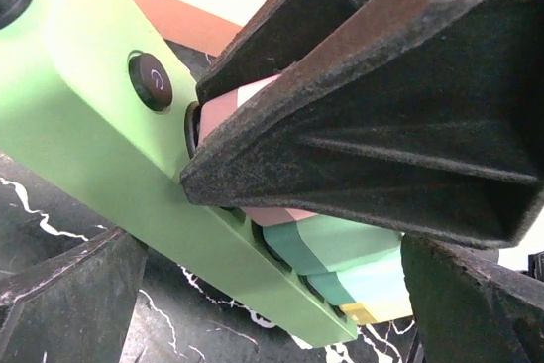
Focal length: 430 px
Suppose a pointer is wrongly resting on the yellow-ended block near 377,311 instead of the green socket strip near 42,95. To fix it, should it slide left or right in the picture?
left
Moving a pointer leftward across the image, is the green socket strip near 42,95 reached after the yellow-ended block near 377,311?
yes
Turn the image a quarter turn anticlockwise: which of the yellow-ended block near 377,311 or the green socket strip near 42,95 is then nearer the left-hand edge?
the green socket strip
